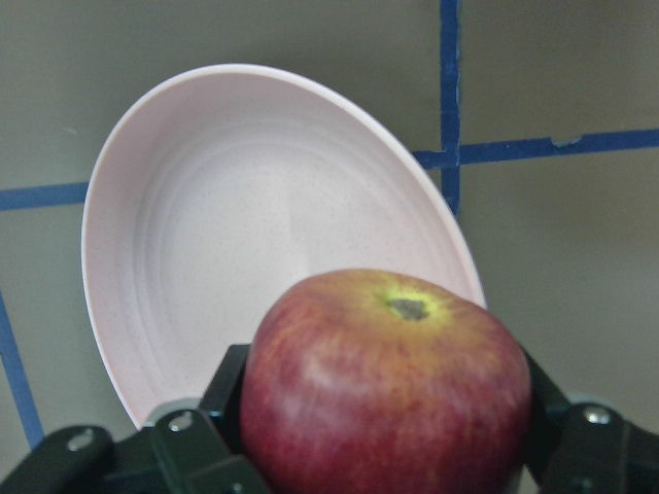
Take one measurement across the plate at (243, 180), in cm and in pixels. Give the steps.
True size ~ 16.9 cm
Edges: (83, 277), (414, 160)
Size in pixels = sqrt((414 - 83)**2 + (277 - 160)**2) = 351 px
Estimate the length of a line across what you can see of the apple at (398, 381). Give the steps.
True size ~ 7.0 cm
Edges: (244, 381), (529, 381)
Size in pixels = 529 - 244 = 285 px
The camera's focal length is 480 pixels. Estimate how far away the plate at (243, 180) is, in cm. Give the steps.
Distance = focal length * true size / size in pixels = 480 * 16.9 / 351 = 23.1 cm
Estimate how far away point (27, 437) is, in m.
0.27
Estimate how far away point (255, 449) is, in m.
0.11
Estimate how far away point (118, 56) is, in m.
0.22
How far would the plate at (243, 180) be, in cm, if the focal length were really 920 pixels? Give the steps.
Distance = focal length * true size / size in pixels = 920 * 16.9 / 351 = 44.3 cm
